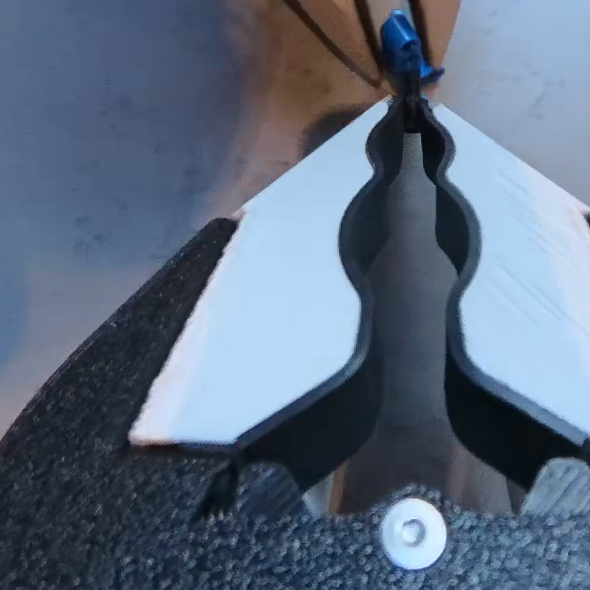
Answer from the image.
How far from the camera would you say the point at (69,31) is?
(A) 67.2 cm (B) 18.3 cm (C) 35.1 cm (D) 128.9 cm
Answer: (B) 18.3 cm
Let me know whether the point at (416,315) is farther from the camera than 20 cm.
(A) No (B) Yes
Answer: (A) No
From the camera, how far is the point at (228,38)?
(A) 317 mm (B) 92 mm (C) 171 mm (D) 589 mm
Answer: (C) 171 mm
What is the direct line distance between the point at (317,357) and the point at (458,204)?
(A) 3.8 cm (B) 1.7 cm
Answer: (A) 3.8 cm
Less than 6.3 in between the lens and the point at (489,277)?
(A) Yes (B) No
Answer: (A) Yes
